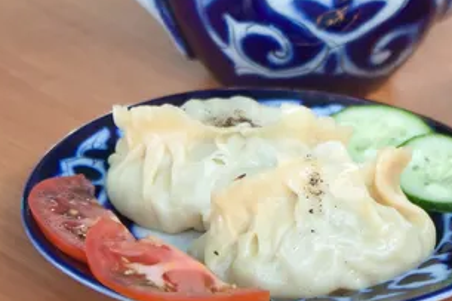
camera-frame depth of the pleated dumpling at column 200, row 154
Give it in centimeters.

84.5 cm

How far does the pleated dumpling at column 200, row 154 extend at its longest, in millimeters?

91 mm

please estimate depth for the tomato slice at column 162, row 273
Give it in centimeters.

78.0 cm

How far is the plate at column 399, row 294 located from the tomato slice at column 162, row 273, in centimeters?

8.6 cm

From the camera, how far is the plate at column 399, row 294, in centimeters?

77.9 cm

